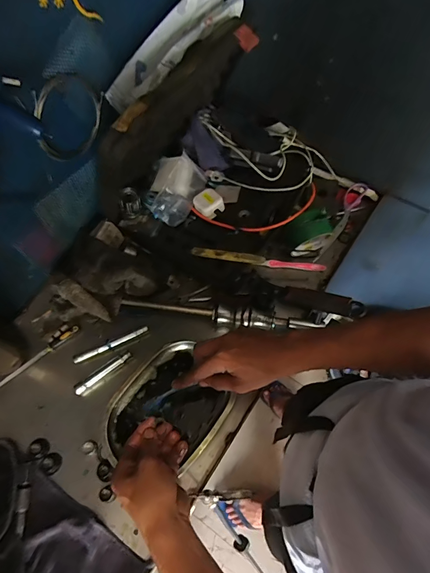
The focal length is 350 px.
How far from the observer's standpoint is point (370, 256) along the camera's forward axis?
865 millimetres

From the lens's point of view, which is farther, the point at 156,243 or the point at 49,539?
the point at 156,243

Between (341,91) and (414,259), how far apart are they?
0.41 meters

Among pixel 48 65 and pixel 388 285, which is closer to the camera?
pixel 48 65

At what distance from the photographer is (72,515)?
1.578ft

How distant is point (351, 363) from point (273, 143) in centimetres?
48.8

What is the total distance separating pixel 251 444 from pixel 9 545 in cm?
94.9

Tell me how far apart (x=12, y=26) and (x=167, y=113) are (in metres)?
0.24

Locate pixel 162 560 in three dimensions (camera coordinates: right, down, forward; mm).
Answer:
(-54, 279, 351)

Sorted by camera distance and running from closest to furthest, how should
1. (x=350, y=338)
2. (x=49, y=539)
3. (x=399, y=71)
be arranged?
1. (x=350, y=338)
2. (x=49, y=539)
3. (x=399, y=71)

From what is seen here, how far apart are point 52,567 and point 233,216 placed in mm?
582

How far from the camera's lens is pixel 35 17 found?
39.8 cm

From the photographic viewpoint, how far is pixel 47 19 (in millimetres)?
410

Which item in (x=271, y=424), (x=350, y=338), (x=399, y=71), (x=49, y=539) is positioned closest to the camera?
(x=350, y=338)

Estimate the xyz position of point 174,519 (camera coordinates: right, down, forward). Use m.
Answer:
(-0.044, 0.256, 0.379)

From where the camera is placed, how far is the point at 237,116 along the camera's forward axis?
712 mm

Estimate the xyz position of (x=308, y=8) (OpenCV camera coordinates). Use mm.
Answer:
(137, -406, 504)

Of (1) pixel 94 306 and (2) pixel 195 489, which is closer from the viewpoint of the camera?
(2) pixel 195 489

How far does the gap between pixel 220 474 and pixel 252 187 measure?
1.05 metres

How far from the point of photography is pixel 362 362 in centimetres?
42.5

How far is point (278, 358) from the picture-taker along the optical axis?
0.44 meters

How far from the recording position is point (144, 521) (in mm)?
376

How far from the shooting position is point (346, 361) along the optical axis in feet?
1.40
